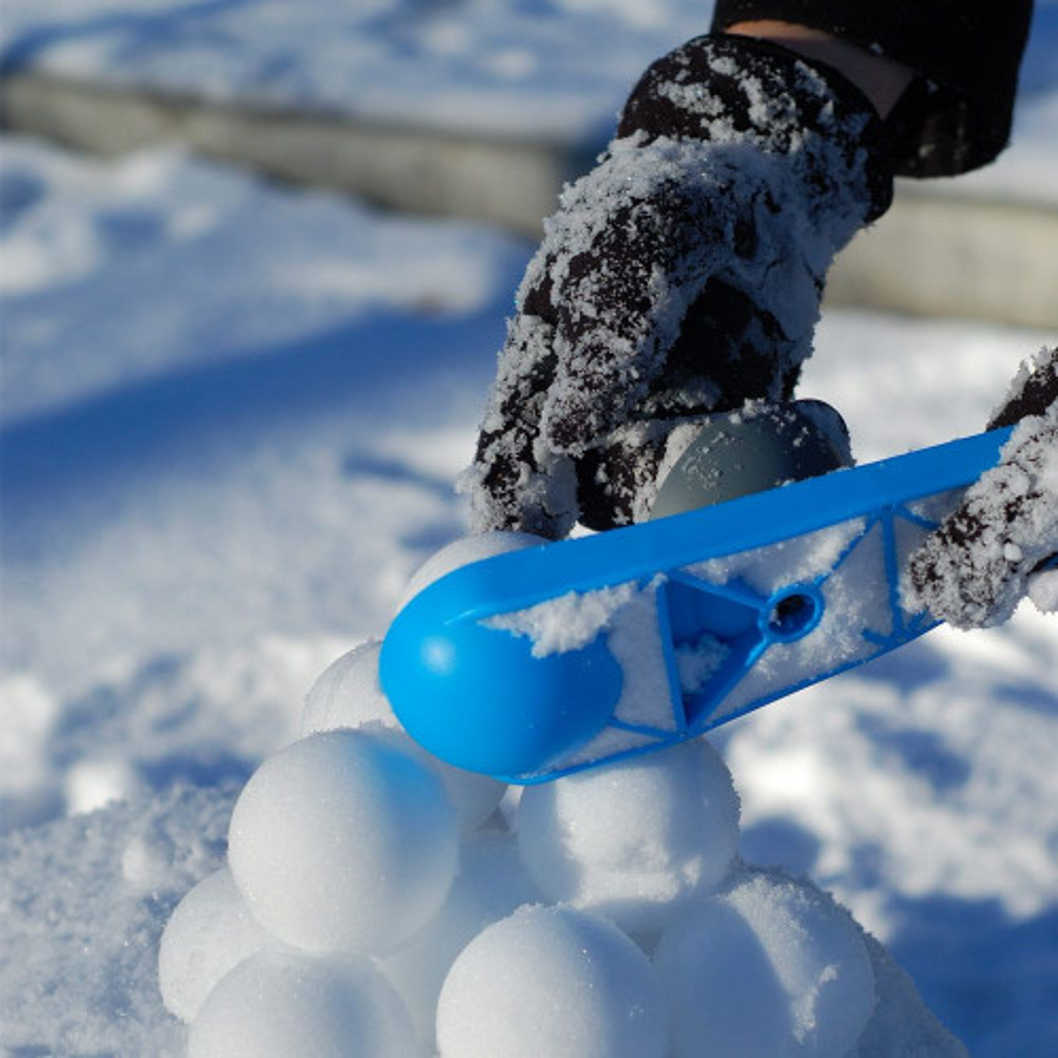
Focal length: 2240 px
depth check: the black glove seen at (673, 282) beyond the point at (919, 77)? No
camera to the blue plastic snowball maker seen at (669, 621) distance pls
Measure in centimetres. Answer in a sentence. The camera sees the blue plastic snowball maker seen at (669, 621) at a depth of 66.6 cm.
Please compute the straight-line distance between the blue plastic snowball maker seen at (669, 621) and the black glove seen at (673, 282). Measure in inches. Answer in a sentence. Taking depth into account, the blue plastic snowball maker seen at (669, 621) and the black glove seen at (673, 282) are 5.1 in apart.
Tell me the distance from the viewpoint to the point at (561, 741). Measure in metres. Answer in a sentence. The point at (561, 741) has a depth from the camera of 0.663 m.
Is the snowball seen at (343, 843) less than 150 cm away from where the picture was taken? Yes
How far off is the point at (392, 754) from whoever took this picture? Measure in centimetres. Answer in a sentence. In this image, the depth of the point at (392, 754) is roughly 69.9 cm.
